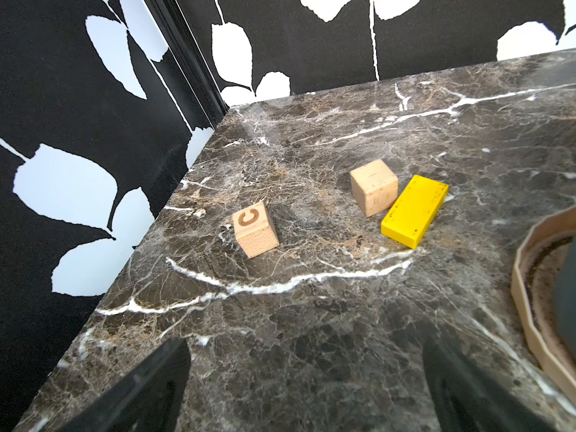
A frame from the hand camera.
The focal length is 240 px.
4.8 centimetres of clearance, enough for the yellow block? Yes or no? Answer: yes
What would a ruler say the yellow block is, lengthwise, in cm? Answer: The span of the yellow block along its longest direction is 5.9 centimetres.
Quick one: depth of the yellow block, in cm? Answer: From where the picture was taken, the yellow block is about 18.5 centimetres away.
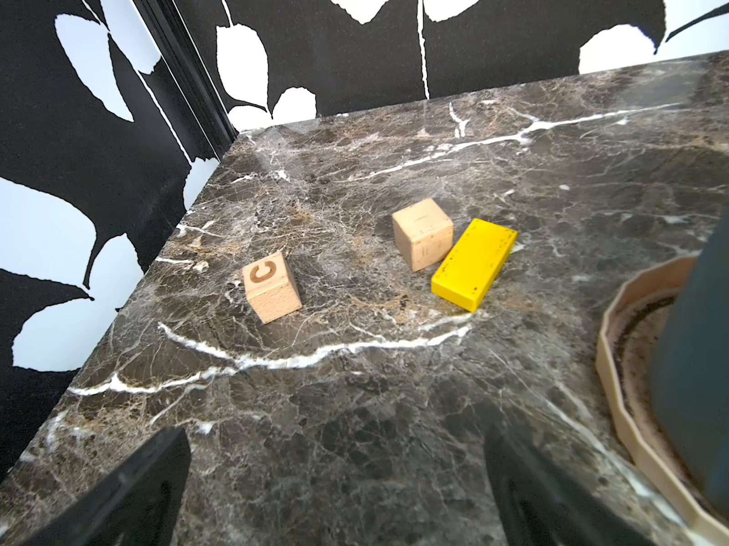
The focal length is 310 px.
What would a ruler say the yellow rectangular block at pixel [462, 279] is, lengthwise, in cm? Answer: The span of the yellow rectangular block at pixel [462, 279] along its longest direction is 5.8 centimetres.
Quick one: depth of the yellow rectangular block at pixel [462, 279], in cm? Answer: From where the picture was taken, the yellow rectangular block at pixel [462, 279] is about 18.2 centimetres away.
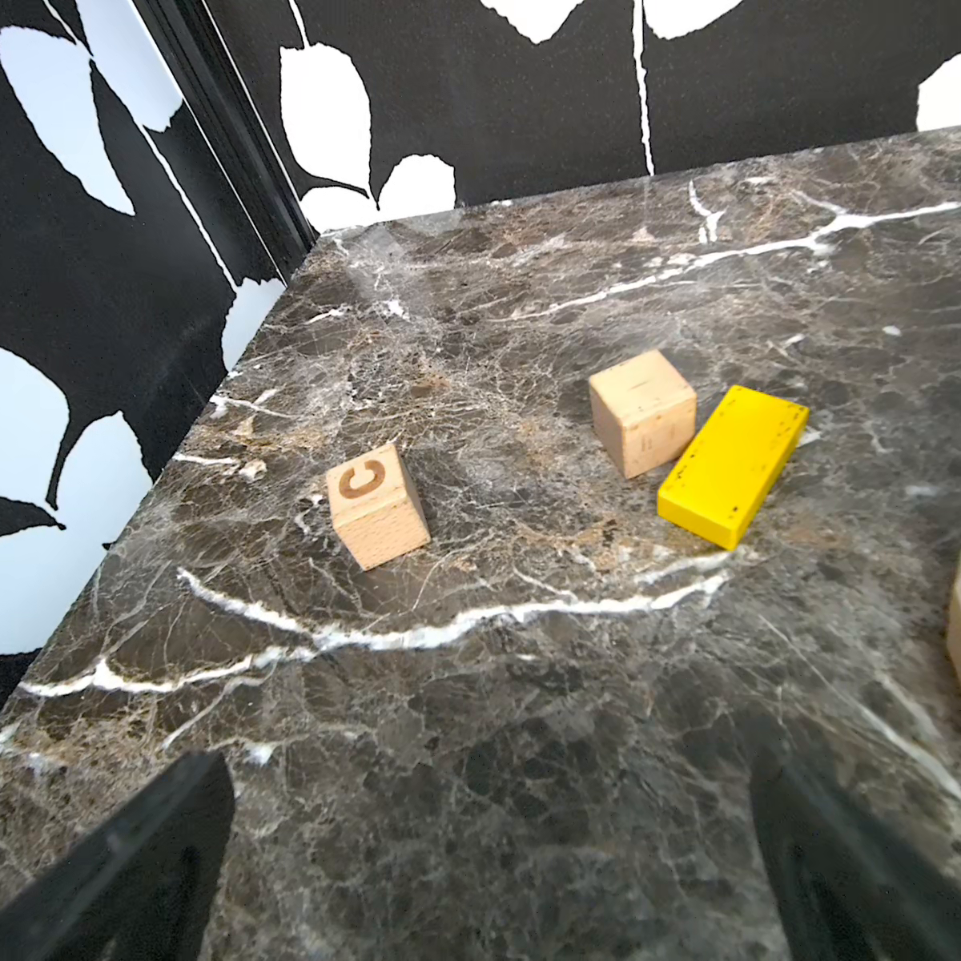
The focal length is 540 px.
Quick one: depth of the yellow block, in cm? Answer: From where the picture was taken, the yellow block is about 18.6 centimetres away.
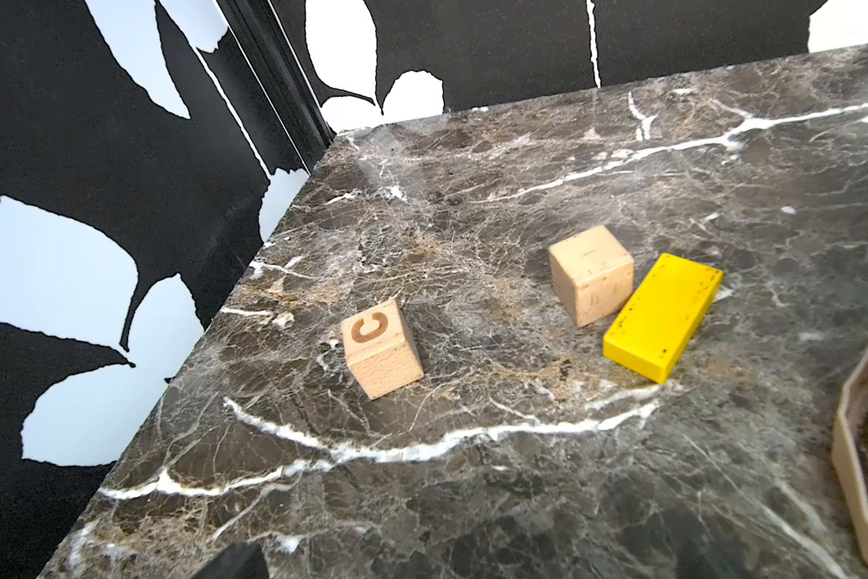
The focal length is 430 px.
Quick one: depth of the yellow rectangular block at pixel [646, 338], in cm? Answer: From where the picture was taken, the yellow rectangular block at pixel [646, 338] is about 18.2 centimetres away.
